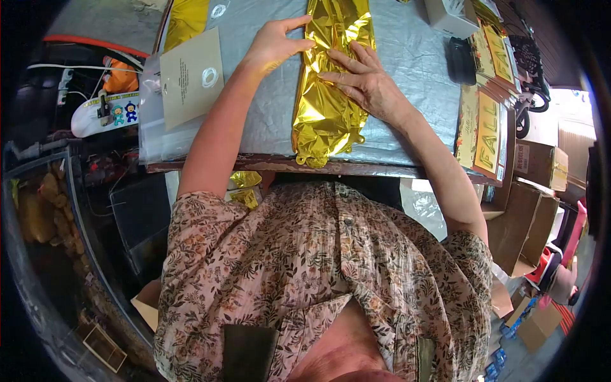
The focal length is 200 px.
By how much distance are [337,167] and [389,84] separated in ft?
0.543

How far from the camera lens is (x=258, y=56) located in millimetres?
222

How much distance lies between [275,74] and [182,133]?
0.229 metres

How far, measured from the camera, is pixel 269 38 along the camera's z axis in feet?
0.709

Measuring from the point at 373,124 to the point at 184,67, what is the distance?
40.9cm

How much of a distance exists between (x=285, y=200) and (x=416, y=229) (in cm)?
24.9

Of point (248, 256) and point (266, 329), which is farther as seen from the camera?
point (248, 256)

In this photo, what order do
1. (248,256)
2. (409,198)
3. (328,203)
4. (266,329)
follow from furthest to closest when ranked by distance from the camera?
(409,198)
(328,203)
(248,256)
(266,329)

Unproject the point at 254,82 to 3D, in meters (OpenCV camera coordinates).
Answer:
(-0.067, -0.154, 0.243)

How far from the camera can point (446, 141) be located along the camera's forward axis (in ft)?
0.972

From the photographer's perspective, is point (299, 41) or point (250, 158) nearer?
point (299, 41)

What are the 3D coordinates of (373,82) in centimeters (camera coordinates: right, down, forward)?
(10.6, -15.9, 24.5)

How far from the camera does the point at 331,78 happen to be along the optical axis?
11.29 inches

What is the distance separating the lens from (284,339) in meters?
0.134

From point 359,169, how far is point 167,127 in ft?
1.355

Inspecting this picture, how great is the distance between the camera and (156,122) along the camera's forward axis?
345mm

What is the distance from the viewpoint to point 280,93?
1.045 ft

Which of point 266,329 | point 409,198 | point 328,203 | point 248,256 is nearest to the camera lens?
point 266,329

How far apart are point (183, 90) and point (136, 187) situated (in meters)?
1.186

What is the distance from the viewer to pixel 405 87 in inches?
11.30

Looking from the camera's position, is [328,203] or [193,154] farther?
[328,203]

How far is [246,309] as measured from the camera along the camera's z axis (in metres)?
0.167

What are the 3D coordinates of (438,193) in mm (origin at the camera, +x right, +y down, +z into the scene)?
(223, 6, 264)
